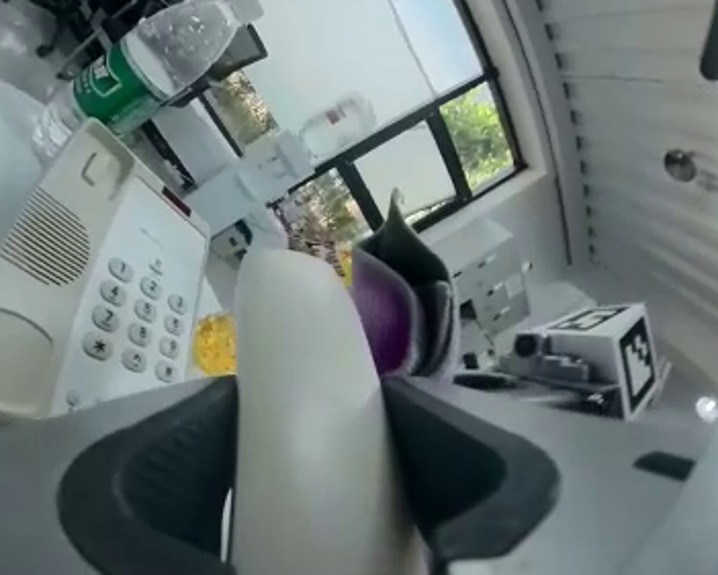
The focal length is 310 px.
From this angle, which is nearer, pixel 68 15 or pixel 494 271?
pixel 68 15

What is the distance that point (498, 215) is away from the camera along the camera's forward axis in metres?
2.567

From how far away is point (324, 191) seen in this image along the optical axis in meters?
2.375

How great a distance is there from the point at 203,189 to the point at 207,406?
6.089ft

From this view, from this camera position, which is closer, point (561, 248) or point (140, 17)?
point (140, 17)

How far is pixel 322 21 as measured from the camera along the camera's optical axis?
1.659m

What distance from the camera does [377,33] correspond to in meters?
1.800

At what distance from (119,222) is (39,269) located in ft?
0.241

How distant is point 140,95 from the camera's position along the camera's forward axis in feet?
0.550

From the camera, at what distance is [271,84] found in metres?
1.835

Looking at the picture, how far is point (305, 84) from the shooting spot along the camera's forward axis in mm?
1893

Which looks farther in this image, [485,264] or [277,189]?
[485,264]

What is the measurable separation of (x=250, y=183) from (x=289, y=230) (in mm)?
707

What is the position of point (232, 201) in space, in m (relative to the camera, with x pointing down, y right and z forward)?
(-0.504, -0.760, 1.687)

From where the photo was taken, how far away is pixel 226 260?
1.991m

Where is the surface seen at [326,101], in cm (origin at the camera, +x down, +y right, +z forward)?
(-137.2, -21.1, 199.5)

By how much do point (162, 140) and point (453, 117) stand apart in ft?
7.418

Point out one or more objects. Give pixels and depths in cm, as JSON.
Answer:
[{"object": "cream handset", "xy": [303, 414], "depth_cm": 8.6}]
